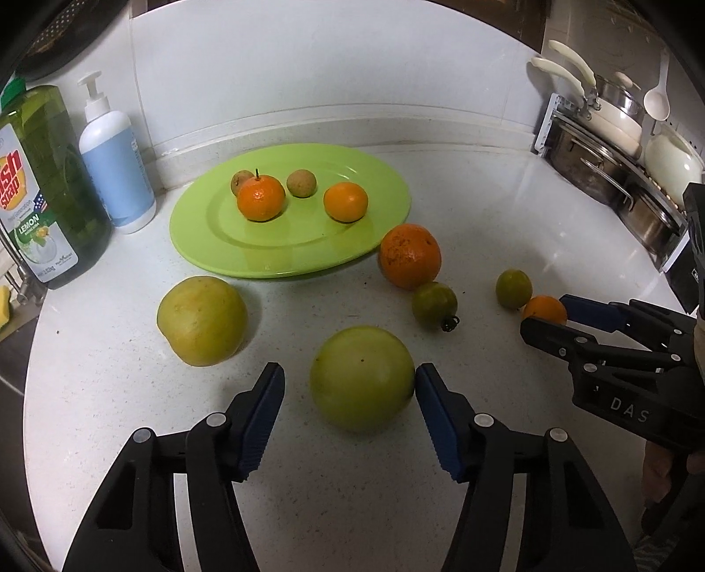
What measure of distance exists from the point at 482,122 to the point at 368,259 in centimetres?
41.1

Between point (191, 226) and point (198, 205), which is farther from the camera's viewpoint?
point (198, 205)

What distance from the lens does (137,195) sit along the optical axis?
0.640 feet

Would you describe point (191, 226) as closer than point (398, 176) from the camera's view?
Yes

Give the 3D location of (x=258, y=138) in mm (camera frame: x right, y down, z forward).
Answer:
(-111, -196, 276)

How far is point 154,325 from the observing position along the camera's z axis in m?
0.15

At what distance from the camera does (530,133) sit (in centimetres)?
42.2

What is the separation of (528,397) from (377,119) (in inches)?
14.36

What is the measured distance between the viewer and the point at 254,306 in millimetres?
169

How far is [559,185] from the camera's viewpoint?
0.35 metres

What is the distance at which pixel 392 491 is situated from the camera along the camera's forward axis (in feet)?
0.35

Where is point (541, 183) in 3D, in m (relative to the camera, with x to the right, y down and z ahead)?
(0.321, -0.193, 0.339)

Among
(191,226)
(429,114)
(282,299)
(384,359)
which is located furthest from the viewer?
(429,114)

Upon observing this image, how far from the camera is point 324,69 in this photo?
0.24 metres

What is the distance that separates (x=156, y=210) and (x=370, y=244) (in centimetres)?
25.1

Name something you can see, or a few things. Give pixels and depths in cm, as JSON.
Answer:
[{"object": "big round green fruit", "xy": [361, 378], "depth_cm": 10.0}, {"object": "oval green plate", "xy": [211, 246], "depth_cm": 18.2}]

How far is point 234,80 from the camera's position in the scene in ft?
0.70

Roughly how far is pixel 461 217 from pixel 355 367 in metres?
0.21
